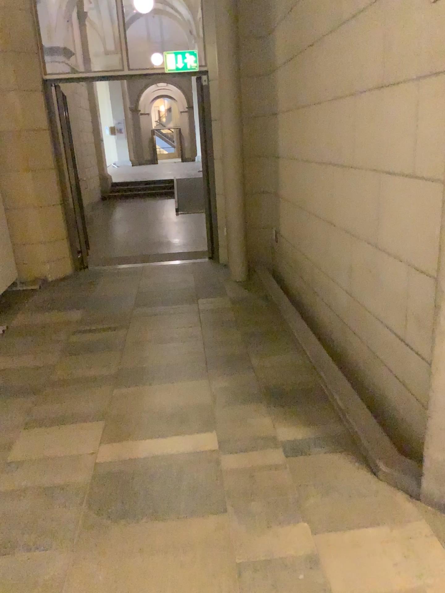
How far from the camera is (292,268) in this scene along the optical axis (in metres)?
4.63

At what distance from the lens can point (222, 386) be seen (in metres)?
3.03

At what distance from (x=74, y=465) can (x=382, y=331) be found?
1715 millimetres

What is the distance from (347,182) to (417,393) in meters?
1.36

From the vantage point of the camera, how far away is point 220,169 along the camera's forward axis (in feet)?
16.1

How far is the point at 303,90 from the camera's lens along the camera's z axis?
371 cm

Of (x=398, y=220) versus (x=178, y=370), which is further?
(x=178, y=370)

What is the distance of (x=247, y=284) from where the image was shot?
4.96m

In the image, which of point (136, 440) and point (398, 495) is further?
point (136, 440)

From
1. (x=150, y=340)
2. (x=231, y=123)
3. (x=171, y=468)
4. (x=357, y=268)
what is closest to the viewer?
(x=171, y=468)

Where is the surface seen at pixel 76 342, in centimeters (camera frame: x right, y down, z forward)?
(-111, 41, 378)

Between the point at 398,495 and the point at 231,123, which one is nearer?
the point at 398,495

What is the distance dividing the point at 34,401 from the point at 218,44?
3550 mm

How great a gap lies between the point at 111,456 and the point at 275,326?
1.89 m

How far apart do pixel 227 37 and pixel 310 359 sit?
315cm

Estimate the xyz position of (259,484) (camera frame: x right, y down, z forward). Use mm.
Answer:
(167, 851, 2156)

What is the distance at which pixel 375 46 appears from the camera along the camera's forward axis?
7.95ft

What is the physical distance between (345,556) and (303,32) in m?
3.38

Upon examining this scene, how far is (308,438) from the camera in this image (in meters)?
2.46

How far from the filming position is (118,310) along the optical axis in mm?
4441

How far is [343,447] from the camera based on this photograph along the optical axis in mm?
2375

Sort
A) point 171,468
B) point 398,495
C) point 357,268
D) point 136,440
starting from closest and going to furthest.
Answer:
1. point 398,495
2. point 171,468
3. point 136,440
4. point 357,268

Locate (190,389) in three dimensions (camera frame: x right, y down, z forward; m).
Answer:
(-0.19, 0.61, 3.02)
